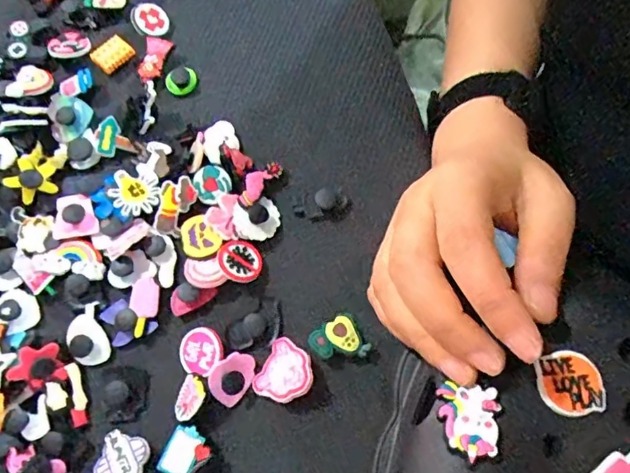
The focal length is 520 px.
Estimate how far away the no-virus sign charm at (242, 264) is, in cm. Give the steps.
Edges: (216, 257), (262, 257)
True span ≈ 2.5 cm
Span in pixels = 262 - 216 = 46 px
Depth = focal length · true span / span in pixels = 520 · 2.5 / 46 = 28.3 cm
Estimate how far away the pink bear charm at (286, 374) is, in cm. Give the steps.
Edges: (290, 339), (260, 396)
True span ≈ 3.2 cm
Span in pixels = √((290 - 260)² + (396 - 339)²) = 64 px
Depth = focal length · true span / span in pixels = 520 · 3.2 / 64 = 26.0 cm
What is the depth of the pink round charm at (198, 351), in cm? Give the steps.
Edges: (202, 326), (202, 377)
True span ≈ 2.5 cm
Span in pixels = 377 - 326 = 51 px
Depth = focal length · true span / span in pixels = 520 · 2.5 / 51 = 25.5 cm
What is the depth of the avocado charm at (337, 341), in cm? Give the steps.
Edges: (312, 349), (355, 324)
True span ≈ 2.6 cm
Span in pixels = √((355 - 312)² + (349 - 324)²) = 50 px
Depth = focal length · true span / span in pixels = 520 · 2.6 / 50 = 27.0 cm
